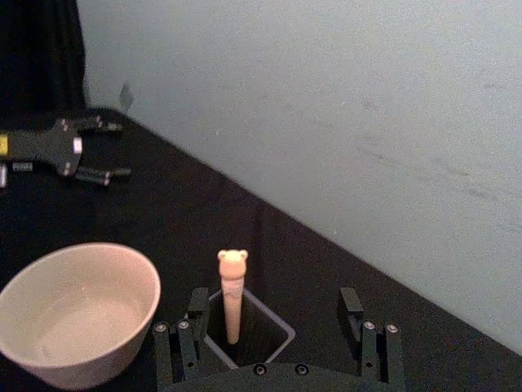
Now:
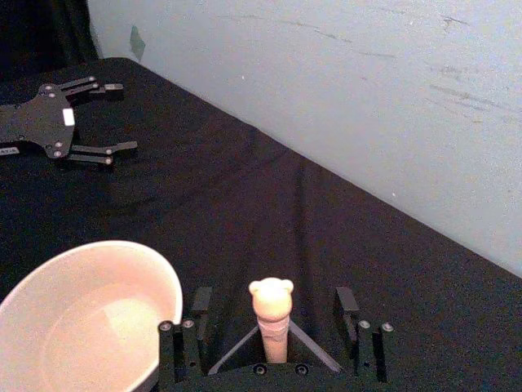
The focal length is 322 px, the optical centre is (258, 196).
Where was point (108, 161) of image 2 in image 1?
[106, 182]
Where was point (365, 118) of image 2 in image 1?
[313, 171]
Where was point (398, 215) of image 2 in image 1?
[338, 249]
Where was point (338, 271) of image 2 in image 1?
[287, 287]
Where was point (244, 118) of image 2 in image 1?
[215, 166]
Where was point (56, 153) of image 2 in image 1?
[65, 172]
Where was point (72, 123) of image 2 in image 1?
[79, 150]
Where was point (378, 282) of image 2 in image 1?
[319, 297]
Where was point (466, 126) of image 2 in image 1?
[383, 179]
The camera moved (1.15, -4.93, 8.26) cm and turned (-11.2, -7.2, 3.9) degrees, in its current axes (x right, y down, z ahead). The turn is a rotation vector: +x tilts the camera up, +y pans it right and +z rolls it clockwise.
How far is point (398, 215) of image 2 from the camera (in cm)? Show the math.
In image 1: (338, 249)
Lens distortion: small
With the camera's turn undone = (338, 249) rotated by (11.2, 7.2, -3.9) degrees = (383, 179)
Shift in y = 179 - 215 = -36 px
Pixels from centre = 179 - 196 = -17 px
Depth = (focal length × move down - pixels from centre × move ahead) / shift = (322 × (-4.93) - (-17) × 8.26) / (-36) = (-1587.46 - (-140.42)) / (-36) = -1447.04 / (-36) = 40.2 cm
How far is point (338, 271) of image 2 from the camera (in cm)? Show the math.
In image 1: (287, 287)
Lens distortion: small
With the camera's turn undone = (287, 287) rotated by (11.2, 7.2, -3.9) degrees = (331, 219)
Shift in y = 219 - 271 = -52 px
Pixels from centre = 219 - 196 = 23 px
Depth = (focal length × move down - pixels from centre × move ahead) / shift = (322 × (-4.93) - 23 × 8.26) / (-52) = (-1587.46 - 189.98) / (-52) = -1777.44 / (-52) = 34.2 cm
